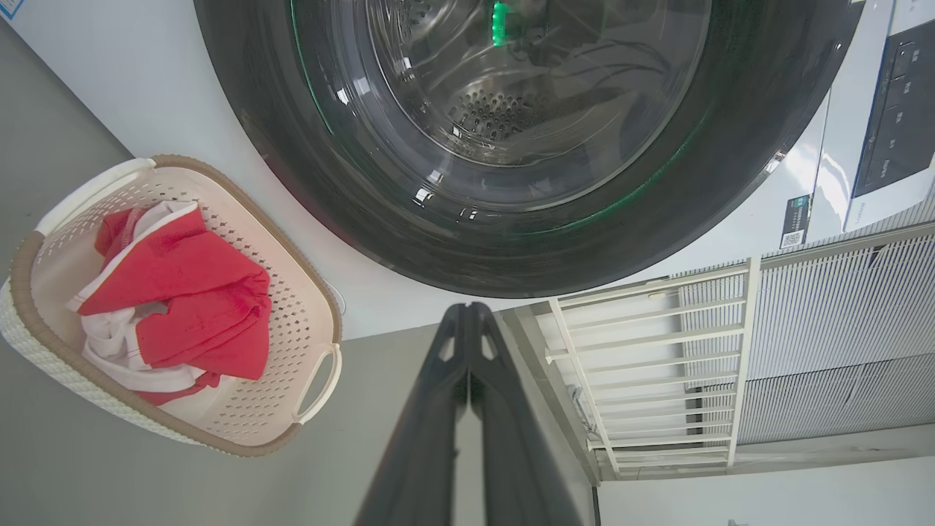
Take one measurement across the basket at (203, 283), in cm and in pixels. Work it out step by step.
Physical size ≈ 25.3 cm
Endpoints: (108, 410), (259, 209)
Size in pixels = √((259 − 108)² + (410 − 209)²) = 251 px
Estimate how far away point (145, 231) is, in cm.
36.6
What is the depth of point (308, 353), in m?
0.498
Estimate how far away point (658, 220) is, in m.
0.350
